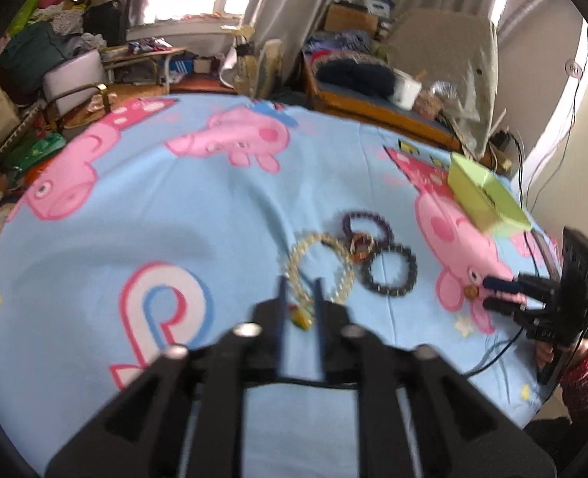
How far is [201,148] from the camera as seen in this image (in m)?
0.26

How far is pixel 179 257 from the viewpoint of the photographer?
16.8 centimetres

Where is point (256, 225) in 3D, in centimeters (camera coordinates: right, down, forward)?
(-3.3, -1.1, 20.4)

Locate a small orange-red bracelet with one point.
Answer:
(361, 248)

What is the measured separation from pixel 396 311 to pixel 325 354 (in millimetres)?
135

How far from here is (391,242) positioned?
0.23 m

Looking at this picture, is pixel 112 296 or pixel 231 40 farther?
pixel 231 40

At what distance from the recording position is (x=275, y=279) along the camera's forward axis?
0.18 m

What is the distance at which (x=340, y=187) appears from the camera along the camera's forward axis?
10.49 inches

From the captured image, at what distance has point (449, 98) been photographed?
0.46 m

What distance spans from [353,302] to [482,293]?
0.18 m

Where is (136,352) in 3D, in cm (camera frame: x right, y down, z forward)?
(-10.4, 7.6, 11.8)

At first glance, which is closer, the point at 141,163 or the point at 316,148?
the point at 141,163

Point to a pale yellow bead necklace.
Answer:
(318,264)

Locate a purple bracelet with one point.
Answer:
[366,222]

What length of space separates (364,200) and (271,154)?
125 mm

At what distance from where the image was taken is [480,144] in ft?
1.50

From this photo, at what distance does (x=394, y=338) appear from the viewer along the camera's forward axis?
0.17m

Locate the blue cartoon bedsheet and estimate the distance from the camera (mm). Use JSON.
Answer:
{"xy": [142, 218], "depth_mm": 179}

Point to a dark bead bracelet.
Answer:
(389, 275)

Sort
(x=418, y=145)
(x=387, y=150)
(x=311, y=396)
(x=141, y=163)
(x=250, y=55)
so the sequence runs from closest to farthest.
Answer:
(x=311, y=396), (x=141, y=163), (x=387, y=150), (x=418, y=145), (x=250, y=55)

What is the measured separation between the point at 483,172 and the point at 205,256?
522 mm

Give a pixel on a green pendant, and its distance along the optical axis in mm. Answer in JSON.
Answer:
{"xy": [301, 318], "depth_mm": 157}
